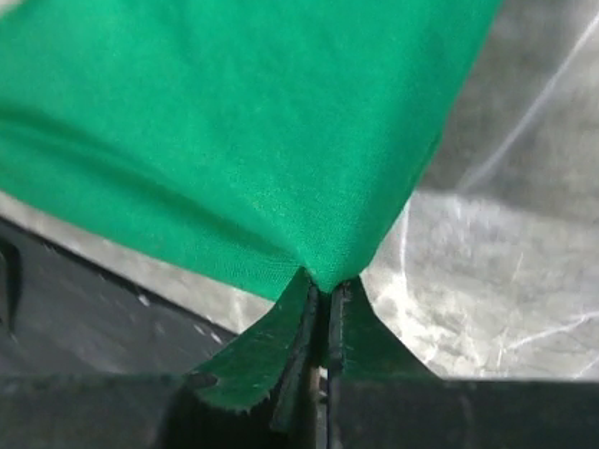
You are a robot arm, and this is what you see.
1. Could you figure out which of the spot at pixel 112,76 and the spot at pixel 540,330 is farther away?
spot at pixel 112,76
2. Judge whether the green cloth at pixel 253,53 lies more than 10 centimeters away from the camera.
Yes
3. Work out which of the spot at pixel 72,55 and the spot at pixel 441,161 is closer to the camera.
spot at pixel 441,161
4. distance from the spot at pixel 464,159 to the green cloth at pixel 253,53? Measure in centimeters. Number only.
8.9
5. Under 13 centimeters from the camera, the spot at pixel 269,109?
No
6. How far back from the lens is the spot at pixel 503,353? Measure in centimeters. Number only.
21.7
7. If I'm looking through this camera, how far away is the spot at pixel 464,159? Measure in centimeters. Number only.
20.3
